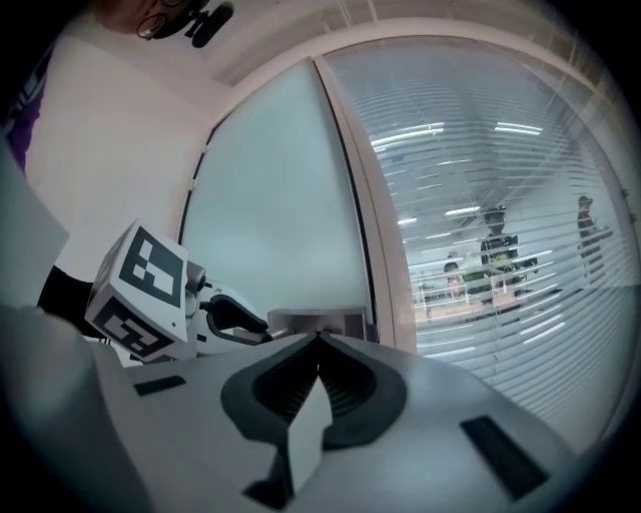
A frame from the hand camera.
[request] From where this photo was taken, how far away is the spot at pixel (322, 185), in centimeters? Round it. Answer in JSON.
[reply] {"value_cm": 32}
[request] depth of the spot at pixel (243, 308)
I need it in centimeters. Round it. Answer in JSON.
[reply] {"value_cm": 20}
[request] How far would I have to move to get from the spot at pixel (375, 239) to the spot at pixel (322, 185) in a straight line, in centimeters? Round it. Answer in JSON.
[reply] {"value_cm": 18}
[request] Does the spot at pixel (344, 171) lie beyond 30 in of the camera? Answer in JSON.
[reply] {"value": false}
